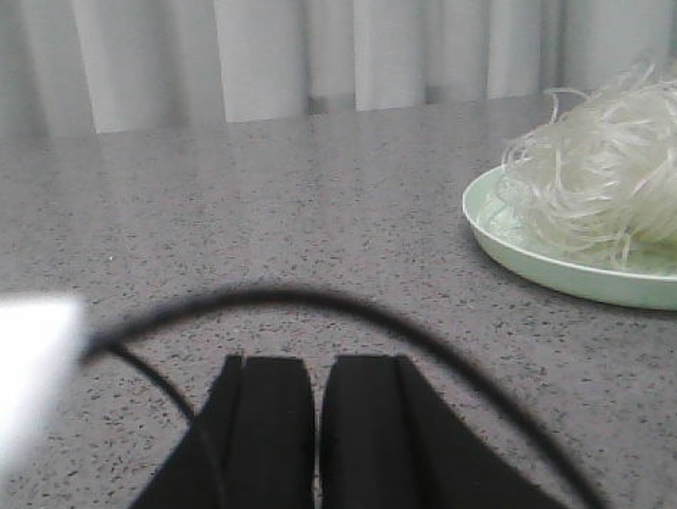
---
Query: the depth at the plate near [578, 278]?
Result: 31.0cm
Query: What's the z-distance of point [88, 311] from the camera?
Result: 35.1cm
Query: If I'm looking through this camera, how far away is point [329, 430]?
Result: 9.9cm
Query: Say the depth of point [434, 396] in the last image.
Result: 10.1cm
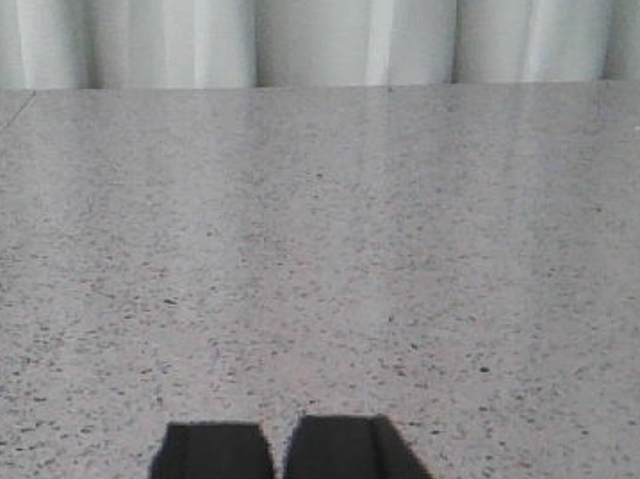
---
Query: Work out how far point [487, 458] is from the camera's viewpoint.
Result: 27.1cm
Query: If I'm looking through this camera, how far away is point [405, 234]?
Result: 42.8cm
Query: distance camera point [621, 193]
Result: 48.4cm
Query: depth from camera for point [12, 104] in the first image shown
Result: 72.7cm
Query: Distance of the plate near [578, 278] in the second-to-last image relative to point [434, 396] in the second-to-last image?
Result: 22.7cm
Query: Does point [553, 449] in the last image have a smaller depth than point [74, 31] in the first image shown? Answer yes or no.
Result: yes
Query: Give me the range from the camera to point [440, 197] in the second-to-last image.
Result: 45.7cm
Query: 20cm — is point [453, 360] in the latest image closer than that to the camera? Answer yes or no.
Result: no
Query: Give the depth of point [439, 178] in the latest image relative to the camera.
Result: 50.2cm
